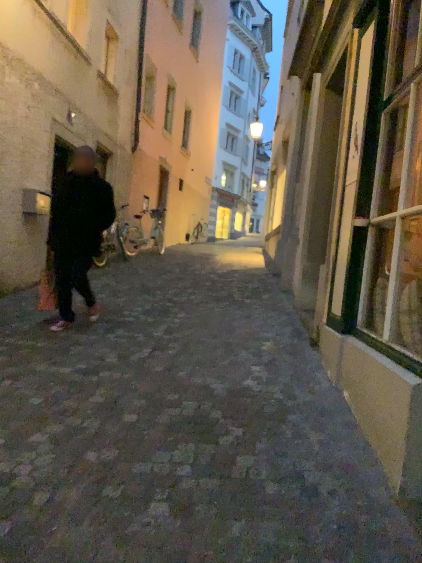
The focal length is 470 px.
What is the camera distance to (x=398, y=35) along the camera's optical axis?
3.10m

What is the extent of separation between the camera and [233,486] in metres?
2.12

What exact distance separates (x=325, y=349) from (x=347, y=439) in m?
1.11

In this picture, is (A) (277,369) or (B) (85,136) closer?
(A) (277,369)

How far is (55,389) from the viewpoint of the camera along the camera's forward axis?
3057 millimetres

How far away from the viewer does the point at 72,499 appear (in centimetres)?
199

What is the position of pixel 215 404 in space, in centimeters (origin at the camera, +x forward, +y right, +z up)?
(296, 3, -81)

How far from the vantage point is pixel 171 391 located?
3152mm

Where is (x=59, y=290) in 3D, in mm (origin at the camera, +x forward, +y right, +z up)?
(4320, -1386, -137)

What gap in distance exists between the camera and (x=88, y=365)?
3.53 m

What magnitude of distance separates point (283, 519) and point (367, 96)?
2.79 metres

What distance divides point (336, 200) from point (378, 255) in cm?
64

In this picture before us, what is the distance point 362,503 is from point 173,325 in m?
2.85

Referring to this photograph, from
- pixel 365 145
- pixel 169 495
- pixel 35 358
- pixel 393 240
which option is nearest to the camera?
pixel 169 495

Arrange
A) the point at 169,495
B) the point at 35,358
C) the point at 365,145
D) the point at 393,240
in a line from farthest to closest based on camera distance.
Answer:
1. the point at 35,358
2. the point at 365,145
3. the point at 393,240
4. the point at 169,495

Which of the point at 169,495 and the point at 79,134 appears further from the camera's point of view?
the point at 79,134

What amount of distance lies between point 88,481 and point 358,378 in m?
1.59

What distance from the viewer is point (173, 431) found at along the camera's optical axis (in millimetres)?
2613

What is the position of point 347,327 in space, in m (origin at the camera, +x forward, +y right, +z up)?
(3.22, 0.94, -0.36)

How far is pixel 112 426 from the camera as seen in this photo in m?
2.64

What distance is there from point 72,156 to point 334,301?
2.57m

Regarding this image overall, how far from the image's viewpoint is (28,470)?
7.14 feet

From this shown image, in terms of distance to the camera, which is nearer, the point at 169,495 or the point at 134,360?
the point at 169,495
